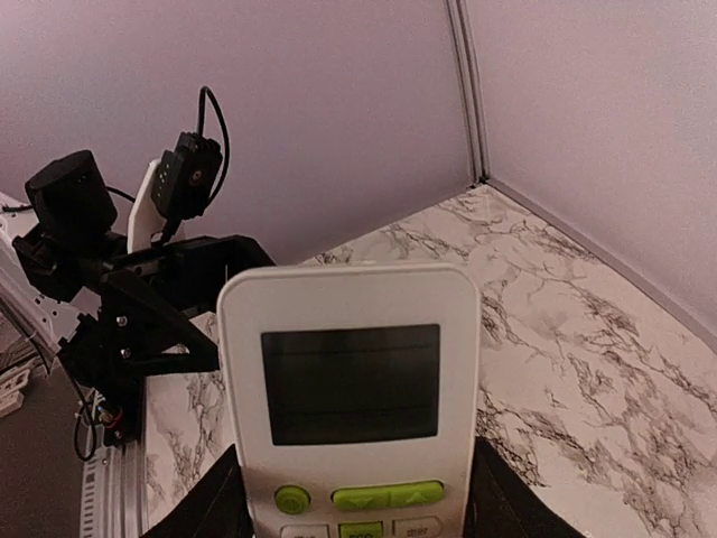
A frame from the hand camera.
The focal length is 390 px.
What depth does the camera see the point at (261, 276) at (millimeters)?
about 76 millimeters
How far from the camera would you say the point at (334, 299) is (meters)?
about 0.077 meters
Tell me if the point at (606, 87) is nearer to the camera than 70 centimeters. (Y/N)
Y
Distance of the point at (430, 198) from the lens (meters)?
about 0.799 meters
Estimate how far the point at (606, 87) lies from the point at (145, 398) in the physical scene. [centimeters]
about 79.9 centimeters
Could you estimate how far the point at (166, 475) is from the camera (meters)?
about 0.403 meters
